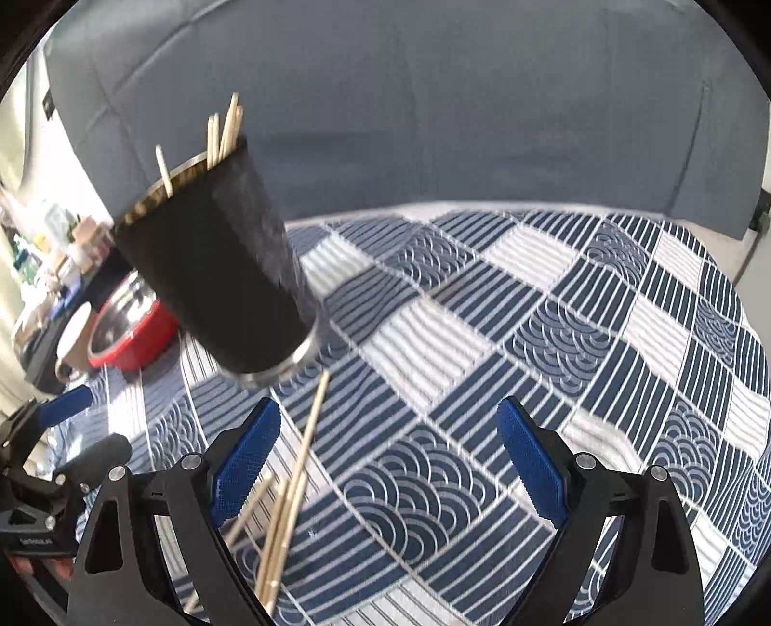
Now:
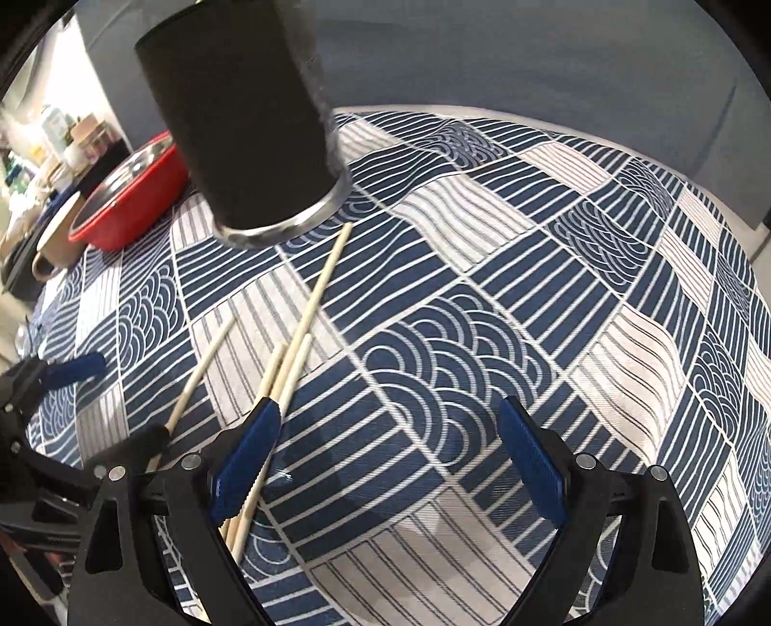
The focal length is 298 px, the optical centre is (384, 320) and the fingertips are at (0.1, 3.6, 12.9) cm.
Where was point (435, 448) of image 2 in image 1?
[399, 551]
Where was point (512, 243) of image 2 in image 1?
[469, 373]
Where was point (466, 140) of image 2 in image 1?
[431, 251]
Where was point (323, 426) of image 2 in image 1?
[318, 540]
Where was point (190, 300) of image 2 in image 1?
[208, 434]
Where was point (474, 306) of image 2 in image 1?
[431, 442]
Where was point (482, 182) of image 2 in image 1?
[445, 304]
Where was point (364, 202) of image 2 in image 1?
[338, 344]
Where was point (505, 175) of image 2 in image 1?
[468, 289]
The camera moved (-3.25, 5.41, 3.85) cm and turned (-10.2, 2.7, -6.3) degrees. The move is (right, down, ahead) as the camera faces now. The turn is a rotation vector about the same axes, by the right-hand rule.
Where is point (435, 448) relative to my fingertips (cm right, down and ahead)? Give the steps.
Same point in image 1: (399, 551)
Lens distortion: too large to triangulate
Depth by eye ≈ 11.5 cm
Right of the camera ≈ 2.1 cm
Down from the camera ≈ 5.3 cm
Offset = (right, down, depth) - fingertips = (2.1, 5.3, 11.5) - (0.1, 3.6, 12.9) = (2.0, 1.7, -1.4) cm
Between the fingers? maybe
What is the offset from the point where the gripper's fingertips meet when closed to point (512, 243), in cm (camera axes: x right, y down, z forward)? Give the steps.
Same point in image 1: (469, 373)
Lens distortion: too large to triangulate
Depth by eye ≈ 16.7 cm
Right of the camera ≈ 7.9 cm
Down from the camera ≈ -4.8 cm
Offset = (right, down, depth) - fingertips = (7.9, -4.8, 16.7) - (0.1, 3.6, 12.9) = (7.8, -8.4, 3.8) cm
Between the fingers? no
